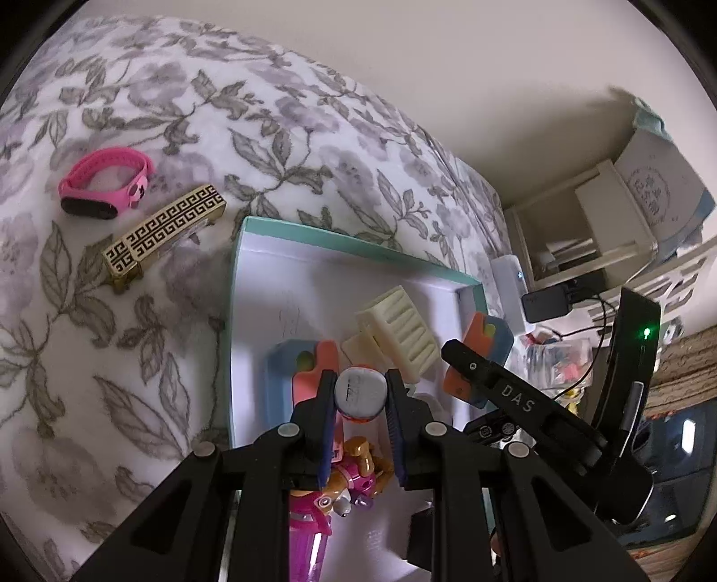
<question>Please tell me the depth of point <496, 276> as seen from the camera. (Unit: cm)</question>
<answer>34.8 centimeters.</answer>
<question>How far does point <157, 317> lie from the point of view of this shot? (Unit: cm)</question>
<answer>11.8 centimeters.</answer>
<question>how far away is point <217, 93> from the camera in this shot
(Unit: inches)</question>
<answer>6.4 inches.</answer>
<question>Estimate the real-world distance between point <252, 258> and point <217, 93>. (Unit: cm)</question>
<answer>17.0 centimeters.</answer>
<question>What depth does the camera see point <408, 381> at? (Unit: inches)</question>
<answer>5.9 inches.</answer>
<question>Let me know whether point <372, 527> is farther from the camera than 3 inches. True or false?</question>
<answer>True.</answer>
